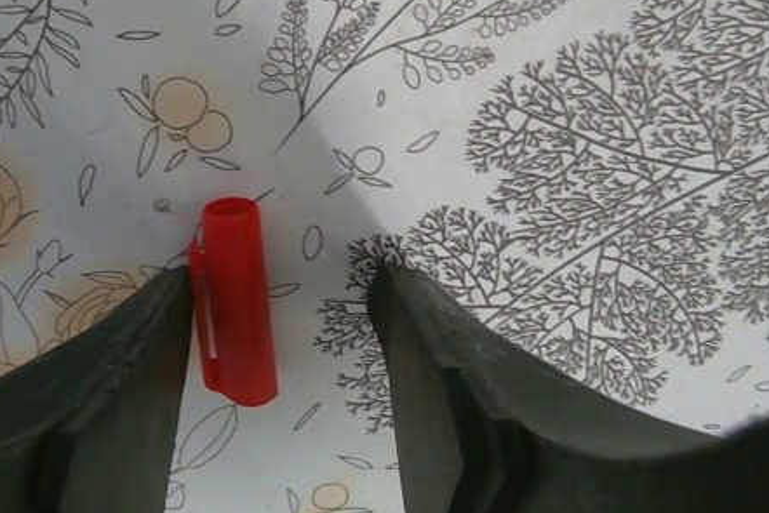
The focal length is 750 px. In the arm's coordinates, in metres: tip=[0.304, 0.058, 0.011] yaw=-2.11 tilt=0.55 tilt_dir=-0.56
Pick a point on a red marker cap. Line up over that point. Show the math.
Red marker cap: pixel (235, 320)
Where the gripper would land: (295, 281)
Offset right in the image ~ -0.012 m
Offset up in the image ~ -0.005 m
Image right, in the arm's axes = (cos(yaw), sin(yaw)) = (cos(-2.11), sin(-2.11)) = (-0.513, -0.858)
Image up, in the arm's axes = (-sin(yaw), cos(yaw)) = (0.858, -0.513)
Move = offset right * image right + offset up * image up = -0.012 * (-0.513, -0.858) + (-0.005) * (0.858, -0.513) = (0.002, 0.013) m
New position = tip + move = (0.304, 0.058) + (0.002, 0.013) = (0.306, 0.071) m
Length of the move = sqrt(0.002**2 + 0.013**2) = 0.013 m
Lined up before moving (within 0.02 m)? 0.013 < 0.02, so yes
